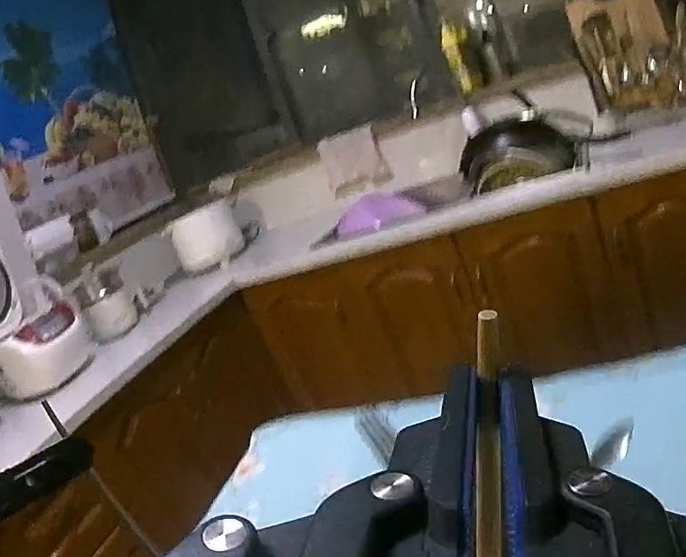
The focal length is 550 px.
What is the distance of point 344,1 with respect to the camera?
1892 millimetres

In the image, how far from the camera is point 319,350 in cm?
164.5

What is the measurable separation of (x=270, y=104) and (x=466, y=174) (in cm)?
107.7

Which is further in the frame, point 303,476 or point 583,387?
point 303,476

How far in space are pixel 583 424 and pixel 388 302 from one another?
3.248 ft

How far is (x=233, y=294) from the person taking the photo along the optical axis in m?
1.657

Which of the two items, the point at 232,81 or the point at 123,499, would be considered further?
the point at 232,81

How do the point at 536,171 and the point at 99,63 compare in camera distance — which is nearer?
the point at 536,171

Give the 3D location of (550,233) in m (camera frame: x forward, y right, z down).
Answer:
(1.227, 0.490, -0.104)

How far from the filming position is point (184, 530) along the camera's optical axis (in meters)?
1.247

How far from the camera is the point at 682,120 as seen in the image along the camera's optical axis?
126.7 cm

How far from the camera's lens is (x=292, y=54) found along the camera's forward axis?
2.061 meters

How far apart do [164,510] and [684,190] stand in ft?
4.790

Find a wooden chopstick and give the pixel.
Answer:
[488,515]

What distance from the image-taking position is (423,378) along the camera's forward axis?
1552mm

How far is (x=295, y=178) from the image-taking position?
2072 millimetres

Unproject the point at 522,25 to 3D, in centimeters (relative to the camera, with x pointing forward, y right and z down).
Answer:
(165.3, 58.5, -87.1)

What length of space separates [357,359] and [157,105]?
159.3 cm
